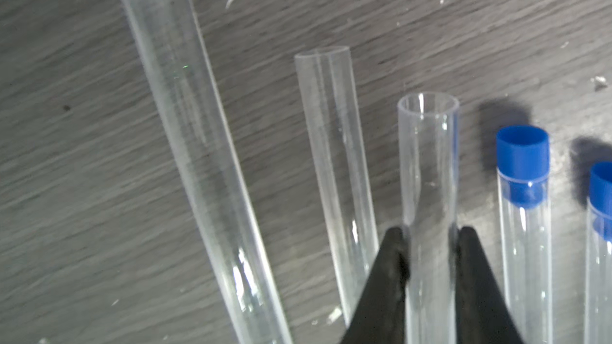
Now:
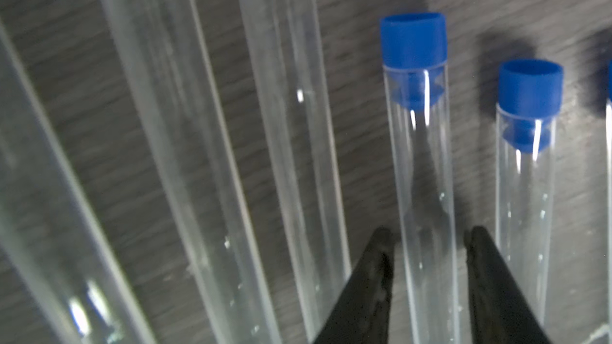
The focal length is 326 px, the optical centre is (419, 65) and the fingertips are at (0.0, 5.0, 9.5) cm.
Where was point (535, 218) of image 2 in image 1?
out of view
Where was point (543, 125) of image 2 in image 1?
out of view
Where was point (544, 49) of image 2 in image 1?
out of view
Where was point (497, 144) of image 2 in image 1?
[587, 231]
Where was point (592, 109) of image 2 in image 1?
out of view
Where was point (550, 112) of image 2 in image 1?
out of view
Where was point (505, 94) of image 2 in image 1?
[596, 194]
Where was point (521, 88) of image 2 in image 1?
[610, 193]
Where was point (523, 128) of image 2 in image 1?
out of view
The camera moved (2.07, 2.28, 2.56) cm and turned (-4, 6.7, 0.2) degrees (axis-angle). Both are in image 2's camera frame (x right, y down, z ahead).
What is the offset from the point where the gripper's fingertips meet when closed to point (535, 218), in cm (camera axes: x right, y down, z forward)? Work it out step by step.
In image 1: out of view, so can't triangulate
Depth by eye ≈ 10.0 cm
Right of the camera ≈ 3.6 cm
Down from the camera ≈ 4.4 cm
Offset = (right, down, depth) - fingertips = (3.6, 4.4, 10.0) - (0.0, 5.0, 9.5) = (3.6, -0.6, 0.5) cm
Would closing now pinch that exact spot? maybe
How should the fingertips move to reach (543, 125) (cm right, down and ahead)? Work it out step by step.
In image 1: out of view, so can't triangulate
Depth by eye ≈ 8.5 cm
Right of the camera = (x - centre x) · depth / focal length = (543 - 419) · 8.5 / 326 = 3.2 cm
Down from the camera = (y - centre y) · depth / focal length = (125 - 65) · 8.5 / 326 = 1.6 cm
Offset = (right, down, depth) - fingertips = (3.2, 1.6, 8.5) - (0.0, 5.0, 9.5) = (3.2, -3.4, -1.0) cm
Would closing now pinch that exact spot? no
